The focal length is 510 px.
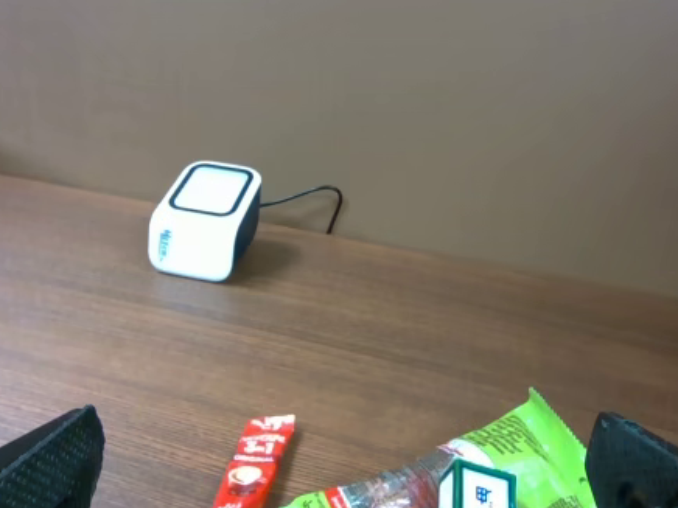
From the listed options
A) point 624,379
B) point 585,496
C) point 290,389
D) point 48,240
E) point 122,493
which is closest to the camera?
point 585,496

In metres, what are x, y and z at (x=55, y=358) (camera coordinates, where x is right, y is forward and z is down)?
(-0.214, 0.382, 0.079)

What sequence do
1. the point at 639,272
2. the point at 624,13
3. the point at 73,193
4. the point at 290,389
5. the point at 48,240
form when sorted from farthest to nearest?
the point at 73,193, the point at 639,272, the point at 48,240, the point at 624,13, the point at 290,389

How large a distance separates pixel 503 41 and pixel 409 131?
13.3 centimetres

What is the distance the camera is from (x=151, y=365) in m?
0.39

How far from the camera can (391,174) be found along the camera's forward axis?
0.60 m

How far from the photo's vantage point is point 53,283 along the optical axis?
0.47m

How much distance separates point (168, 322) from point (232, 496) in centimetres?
19.6

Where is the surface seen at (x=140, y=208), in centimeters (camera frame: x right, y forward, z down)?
(-25.5, 65.3, -5.8)

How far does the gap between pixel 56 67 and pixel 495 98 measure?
0.54 meters

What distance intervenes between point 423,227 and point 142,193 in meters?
0.38

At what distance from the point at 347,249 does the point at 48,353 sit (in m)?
0.33

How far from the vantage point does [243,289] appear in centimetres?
49.8

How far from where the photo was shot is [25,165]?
70.9 cm

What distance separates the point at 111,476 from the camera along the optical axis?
29.6 centimetres

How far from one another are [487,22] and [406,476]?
44.4 cm

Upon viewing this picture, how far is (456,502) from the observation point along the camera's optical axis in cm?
23.5

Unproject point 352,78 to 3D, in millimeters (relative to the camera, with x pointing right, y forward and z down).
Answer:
(15, 563, -197)

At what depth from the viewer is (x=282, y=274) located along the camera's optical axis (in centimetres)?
53.6

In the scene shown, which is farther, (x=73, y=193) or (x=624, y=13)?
(x=73, y=193)

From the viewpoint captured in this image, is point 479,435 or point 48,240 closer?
point 479,435

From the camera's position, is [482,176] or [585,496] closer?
[585,496]

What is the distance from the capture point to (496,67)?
0.53 m
